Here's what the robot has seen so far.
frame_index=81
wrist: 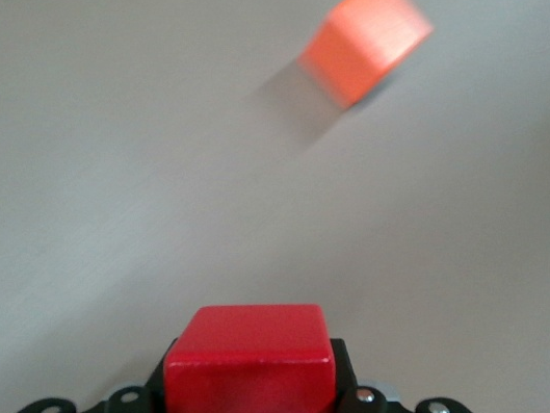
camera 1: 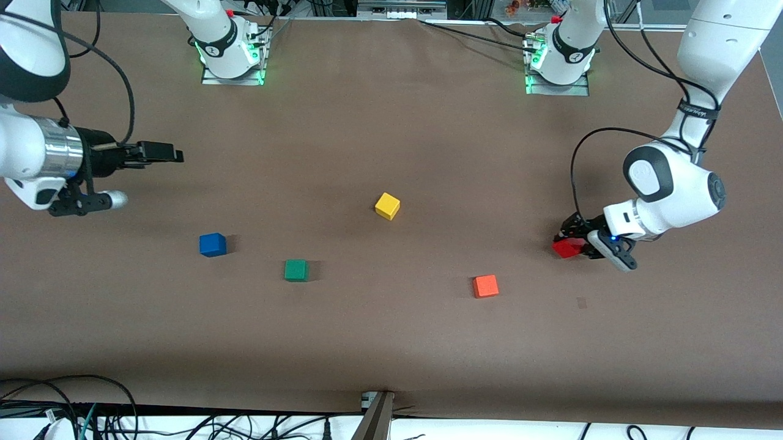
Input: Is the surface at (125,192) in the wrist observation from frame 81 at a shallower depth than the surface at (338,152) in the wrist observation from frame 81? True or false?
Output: True.
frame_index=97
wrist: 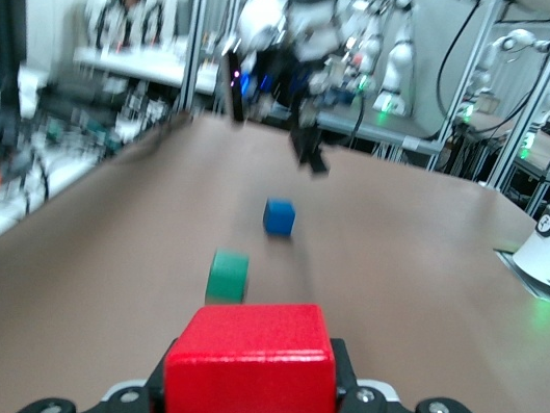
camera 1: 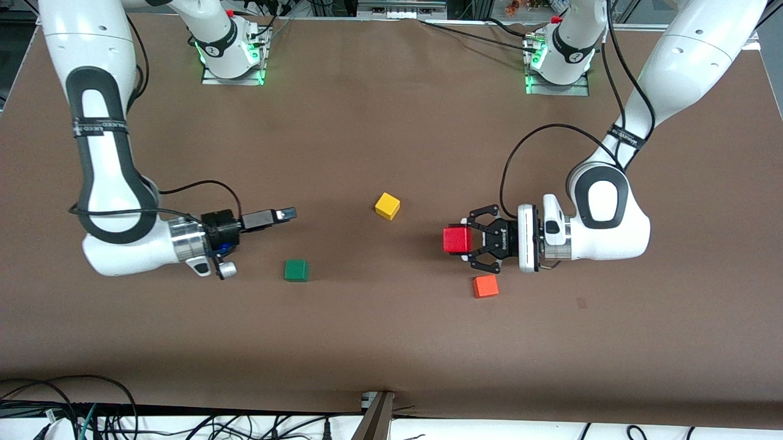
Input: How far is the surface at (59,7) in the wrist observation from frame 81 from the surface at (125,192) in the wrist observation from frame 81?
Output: About 4.5in.
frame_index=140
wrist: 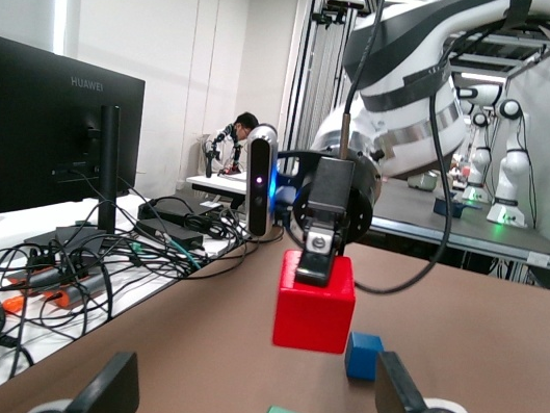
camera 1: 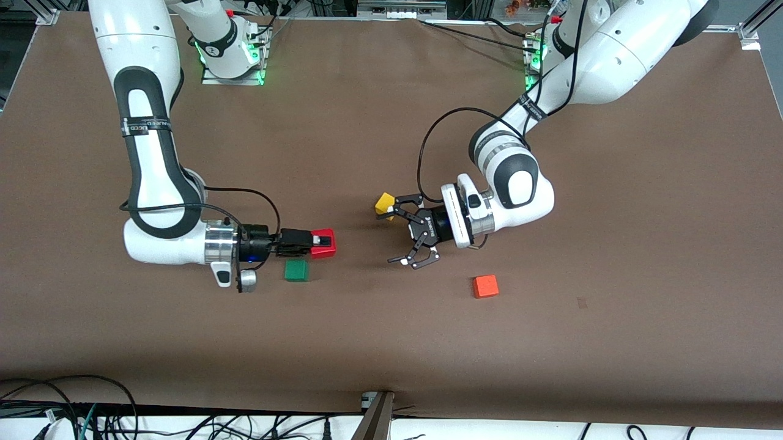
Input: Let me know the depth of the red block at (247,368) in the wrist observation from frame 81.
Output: About 4.3in.
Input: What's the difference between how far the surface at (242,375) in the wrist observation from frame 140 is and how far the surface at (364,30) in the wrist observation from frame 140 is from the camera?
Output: About 4.9in.
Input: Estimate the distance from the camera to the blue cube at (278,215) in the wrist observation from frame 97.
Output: About 30.1in.
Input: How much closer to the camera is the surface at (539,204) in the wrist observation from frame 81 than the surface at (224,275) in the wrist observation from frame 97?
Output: 8.8in.
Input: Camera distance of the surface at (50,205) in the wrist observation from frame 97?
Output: About 27.0in.
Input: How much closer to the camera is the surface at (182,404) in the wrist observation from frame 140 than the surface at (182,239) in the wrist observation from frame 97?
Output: 7.6in.
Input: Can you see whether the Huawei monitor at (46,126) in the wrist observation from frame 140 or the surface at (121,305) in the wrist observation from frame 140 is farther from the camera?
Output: The Huawei monitor at (46,126) in the wrist observation from frame 140.
